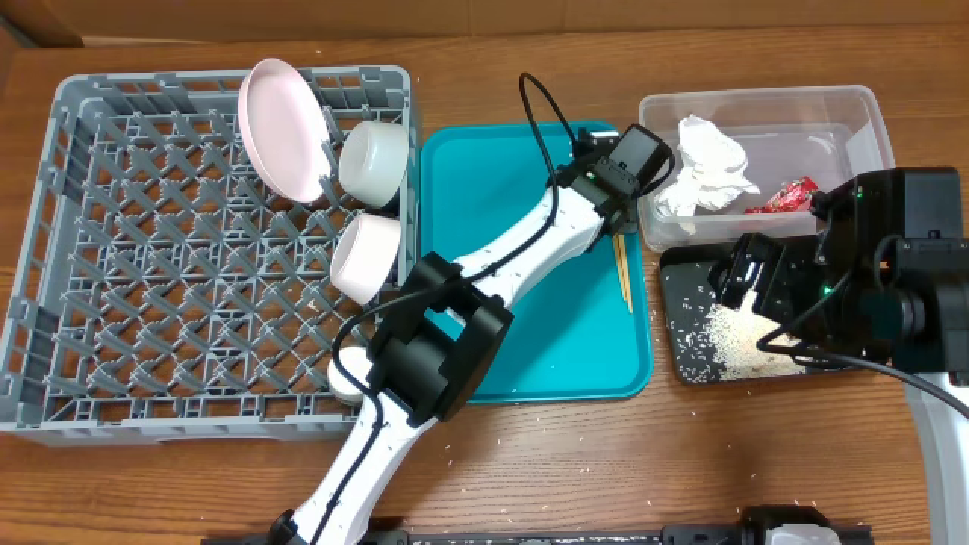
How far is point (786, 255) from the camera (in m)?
0.571
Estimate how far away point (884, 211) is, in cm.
47.8
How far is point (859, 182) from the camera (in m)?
0.496
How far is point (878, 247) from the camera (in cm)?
48.2
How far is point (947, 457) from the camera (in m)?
0.404
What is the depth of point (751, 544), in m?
0.691
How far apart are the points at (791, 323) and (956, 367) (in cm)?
18.2
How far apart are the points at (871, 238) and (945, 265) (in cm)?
4.8
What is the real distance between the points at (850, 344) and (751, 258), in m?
0.110
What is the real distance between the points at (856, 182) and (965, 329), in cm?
14.3
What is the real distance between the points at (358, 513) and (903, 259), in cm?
50.5
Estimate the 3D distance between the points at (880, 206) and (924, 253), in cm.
4.4
